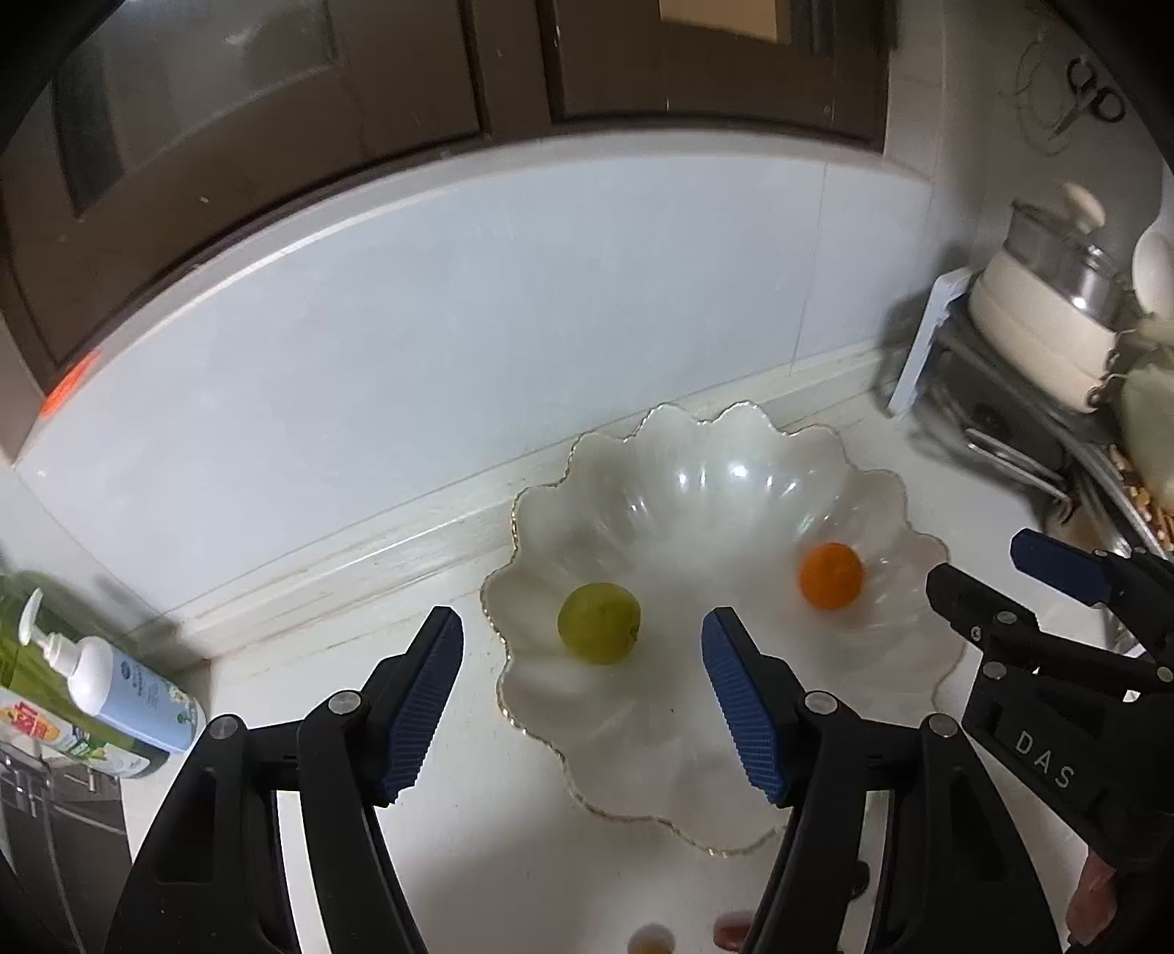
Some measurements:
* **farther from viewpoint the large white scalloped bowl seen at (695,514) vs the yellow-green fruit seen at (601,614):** the large white scalloped bowl
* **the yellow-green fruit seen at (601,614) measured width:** 0.046 m
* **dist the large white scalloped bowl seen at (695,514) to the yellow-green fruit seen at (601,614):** 0.120 m
